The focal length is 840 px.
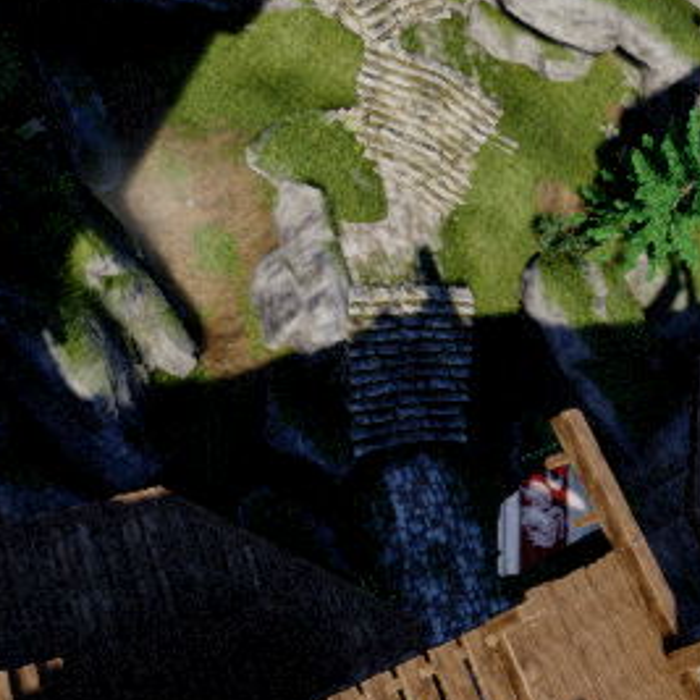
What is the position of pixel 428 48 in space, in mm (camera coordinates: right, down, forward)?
(2428, -8794, 23978)

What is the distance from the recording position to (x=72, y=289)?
56.8ft

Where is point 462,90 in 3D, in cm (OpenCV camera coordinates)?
(339, -752, 2371)

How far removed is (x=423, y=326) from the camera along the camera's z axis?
21787mm

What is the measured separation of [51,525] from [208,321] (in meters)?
8.14

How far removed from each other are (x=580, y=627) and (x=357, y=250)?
44.5 feet

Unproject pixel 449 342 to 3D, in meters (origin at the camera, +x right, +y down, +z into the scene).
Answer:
(2.80, -0.24, 22.21)

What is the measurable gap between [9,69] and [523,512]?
13164mm

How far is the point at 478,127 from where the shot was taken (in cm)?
2367

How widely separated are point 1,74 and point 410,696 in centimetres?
1433

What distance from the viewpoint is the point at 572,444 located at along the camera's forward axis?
35.5ft

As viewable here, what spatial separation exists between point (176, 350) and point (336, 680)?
327 inches

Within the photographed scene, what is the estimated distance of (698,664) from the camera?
9407 millimetres

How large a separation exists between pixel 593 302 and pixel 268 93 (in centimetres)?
1071

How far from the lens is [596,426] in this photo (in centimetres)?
2361

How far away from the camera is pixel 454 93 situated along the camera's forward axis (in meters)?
23.6

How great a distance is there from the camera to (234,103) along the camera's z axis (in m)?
22.3

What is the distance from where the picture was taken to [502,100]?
24.4 m
